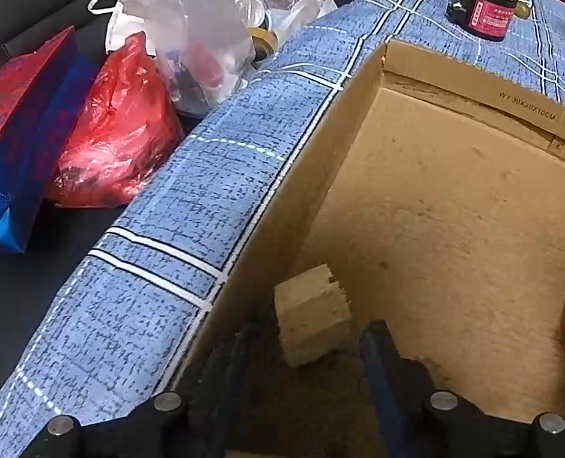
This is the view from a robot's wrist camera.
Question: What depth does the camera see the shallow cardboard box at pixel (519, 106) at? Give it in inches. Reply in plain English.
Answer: It's about 7.5 inches away.

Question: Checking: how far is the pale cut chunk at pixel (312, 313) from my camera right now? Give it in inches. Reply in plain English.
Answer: About 4.8 inches.

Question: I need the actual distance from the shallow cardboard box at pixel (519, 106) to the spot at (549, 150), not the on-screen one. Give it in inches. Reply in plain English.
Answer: About 1.6 inches.

